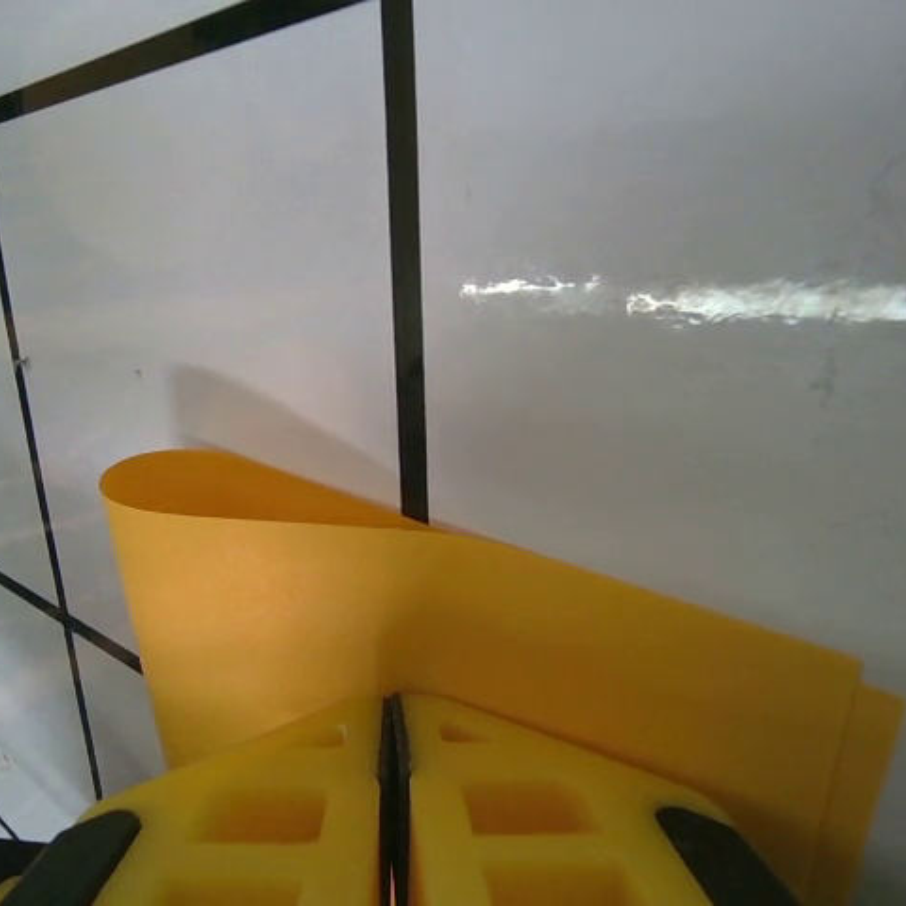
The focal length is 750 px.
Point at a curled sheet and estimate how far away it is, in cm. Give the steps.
Pixel: (282, 595)
Edge pixels: (125, 586), (871, 811)
Span in pixels = sqrt((871 - 125)**2 + (811 - 586)**2) = 779 px
Actual span ~ 8.9 cm
Depth = focal length * actual span / span in pixels = 750 * 8.9 / 779 = 8.6 cm
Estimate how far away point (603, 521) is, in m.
0.07
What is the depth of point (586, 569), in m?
0.07
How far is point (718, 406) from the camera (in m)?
0.06
